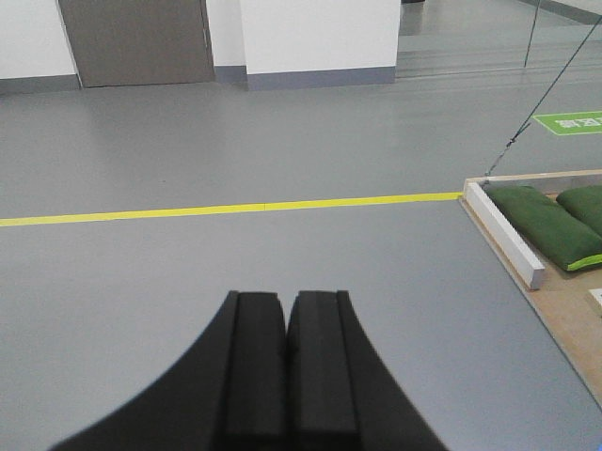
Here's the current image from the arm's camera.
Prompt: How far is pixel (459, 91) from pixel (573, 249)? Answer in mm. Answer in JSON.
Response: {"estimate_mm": 1634}

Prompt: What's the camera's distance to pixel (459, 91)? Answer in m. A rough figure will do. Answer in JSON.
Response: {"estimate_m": 2.76}

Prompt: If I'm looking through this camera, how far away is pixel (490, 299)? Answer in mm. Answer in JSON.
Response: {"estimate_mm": 1322}

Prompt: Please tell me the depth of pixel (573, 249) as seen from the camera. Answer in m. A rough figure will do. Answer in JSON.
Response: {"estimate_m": 1.35}

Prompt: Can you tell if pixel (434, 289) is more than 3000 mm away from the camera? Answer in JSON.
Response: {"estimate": false}

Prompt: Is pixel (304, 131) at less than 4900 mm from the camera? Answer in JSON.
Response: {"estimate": true}

